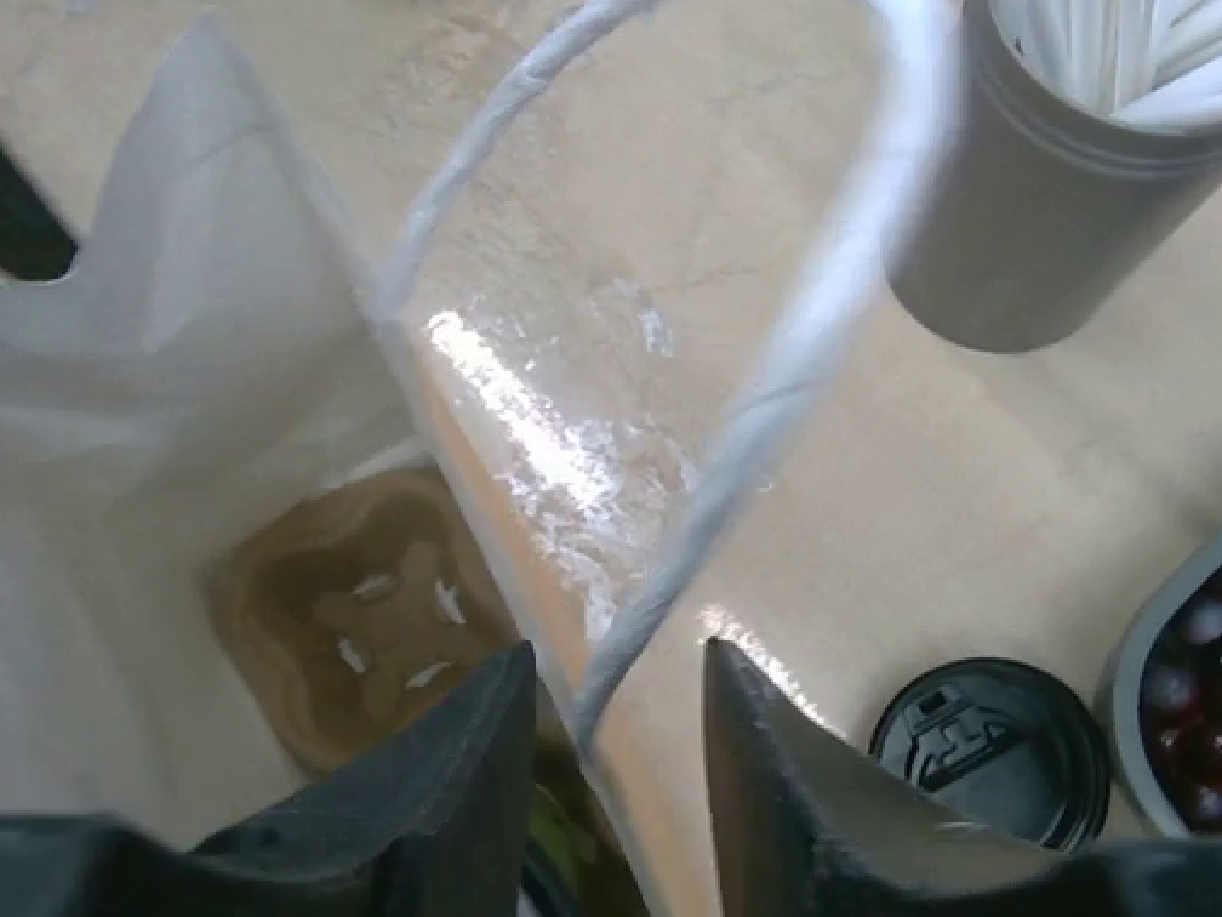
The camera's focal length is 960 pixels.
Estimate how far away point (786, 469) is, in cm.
41.3
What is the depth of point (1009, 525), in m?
0.40
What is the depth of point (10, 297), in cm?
18.0
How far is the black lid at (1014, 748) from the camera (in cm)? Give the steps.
Physical size: about 8.6 cm
Opposite edges: (900, 691), (1106, 794)
Size in pixels = sqrt((1106 - 900)^2 + (794 - 691)^2) = 230 px
Depth = focal length * physical size / size in pixels = 960 * 8.6 / 230 = 35.9 cm
